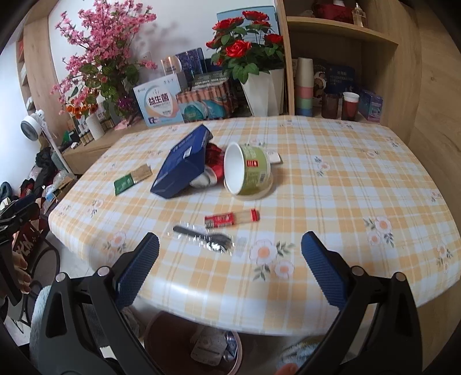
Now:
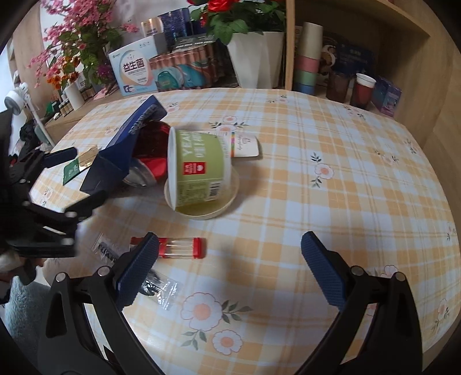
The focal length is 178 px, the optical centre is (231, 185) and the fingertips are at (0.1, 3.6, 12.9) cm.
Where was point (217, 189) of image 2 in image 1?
[263, 177]
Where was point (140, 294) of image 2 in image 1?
[215, 253]
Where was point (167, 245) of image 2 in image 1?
[233, 217]
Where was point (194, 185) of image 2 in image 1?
[252, 173]
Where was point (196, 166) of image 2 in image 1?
[253, 163]
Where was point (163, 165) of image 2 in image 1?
[220, 170]
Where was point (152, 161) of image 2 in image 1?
[214, 167]
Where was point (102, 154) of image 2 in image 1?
[188, 158]
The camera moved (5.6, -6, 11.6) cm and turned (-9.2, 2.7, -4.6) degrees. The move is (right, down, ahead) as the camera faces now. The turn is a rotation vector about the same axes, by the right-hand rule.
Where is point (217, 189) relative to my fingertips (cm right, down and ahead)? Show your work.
In image 1: (263, 177)
Lens distortion: small
Without the rotation = (263, 177) rotated by (9.2, -2.7, 4.6) degrees = (257, 150)
Shift in x = 257 - 217 = 40 px
Pixels from centre = 257 - 231 = 26 px
Depth = (focal length * move right - pixels from centre * move ahead) / shift = (178 * 5.6 - 26 * 11.6) / 40 = (996.8 - 301.6) / 40 = 695.2 / 40 = 17.4 cm
Right of the camera = (x - centre x) * depth / focal length = (217 - 231) * 17.4 / 178 = -1.4 cm
Down from the camera = (y - centre y) * depth / focal length = (189 - 185) * 17.4 / 178 = 0.4 cm
Offset = (right, down, depth) - fingertips = (-1.4, 0.4, 17.4) - (0.1, 3.6, 12.9) = (-1.5, -3.2, 4.5) cm
Between the fingers? no
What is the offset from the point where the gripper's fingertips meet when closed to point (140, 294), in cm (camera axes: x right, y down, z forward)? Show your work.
In image 1: (215, 253)
Lens distortion: too large to triangulate
Depth ≈ 14.3 cm
Right of the camera ≈ -9.5 cm
Down from the camera ≈ 11.6 cm
Offset = (right, down, depth) - fingertips = (-9.5, 11.6, 14.3) - (0.1, 3.6, 12.9) = (-9.6, 8.0, 1.4) cm
Between the fingers? no
